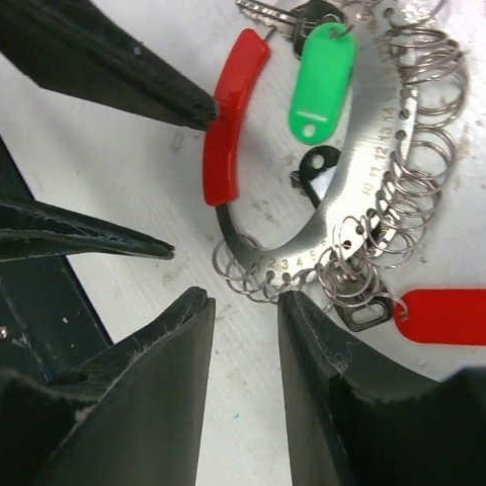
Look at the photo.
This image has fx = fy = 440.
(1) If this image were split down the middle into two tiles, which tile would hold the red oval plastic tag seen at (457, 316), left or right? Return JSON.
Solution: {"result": "right"}
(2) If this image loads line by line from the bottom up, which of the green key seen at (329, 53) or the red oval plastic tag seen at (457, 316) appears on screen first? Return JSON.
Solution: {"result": "the red oval plastic tag"}
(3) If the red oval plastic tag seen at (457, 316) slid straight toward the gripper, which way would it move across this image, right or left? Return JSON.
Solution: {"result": "left"}
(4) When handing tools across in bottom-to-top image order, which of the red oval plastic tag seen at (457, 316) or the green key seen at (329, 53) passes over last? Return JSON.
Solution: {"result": "the green key"}
